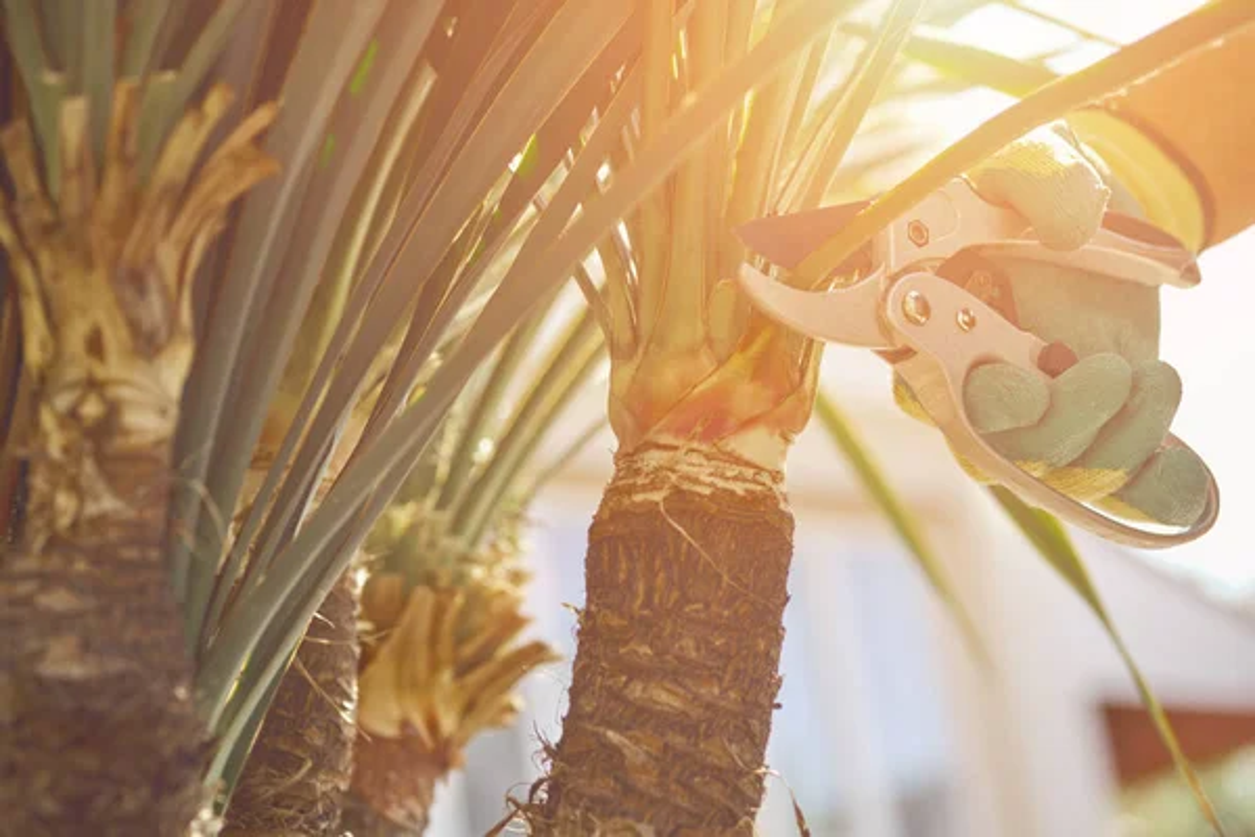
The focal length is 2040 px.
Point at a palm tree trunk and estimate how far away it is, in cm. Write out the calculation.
Position in the image: (674, 649)
Endpoints: (641, 825), (712, 453)
Apparent size = √((712 − 641)² + (825 − 453)²) = 379 px
Real size ≈ 14.0 cm
Depth = focal length × real size ÷ apparent size = 2040 × 14.0 ÷ 379 = 75.4 cm
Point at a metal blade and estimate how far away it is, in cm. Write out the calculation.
Position in the image: (820, 308)
Endpoints: (737, 279), (892, 342)
Apparent size = √((892 − 737)² + (342 − 279)²) = 167 px
Real size ≈ 6.3 cm
Depth = focal length × real size ÷ apparent size = 2040 × 6.3 ÷ 167 = 77.0 cm
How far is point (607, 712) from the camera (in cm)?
74.9
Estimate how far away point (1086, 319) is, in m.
0.848
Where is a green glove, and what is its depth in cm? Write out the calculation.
Position in the image: (1101, 331)
Endpoints: (1025, 139), (1126, 515)
Apparent size = √((1126 − 1025)² + (515 − 139)²) = 389 px
Real size ≈ 15.5 cm
Depth = focal length × real size ÷ apparent size = 2040 × 15.5 ÷ 389 = 81.3 cm
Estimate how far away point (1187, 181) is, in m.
0.917
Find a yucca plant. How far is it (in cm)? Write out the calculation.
Position in the image: (459, 578)
Endpoints: (375, 833), (551, 310)
Apparent size = √((551 − 375)² + (833 − 310)²) = 552 px
Real size ≈ 28.7 cm
Depth = focal length × real size ÷ apparent size = 2040 × 28.7 ÷ 552 = 106.1 cm
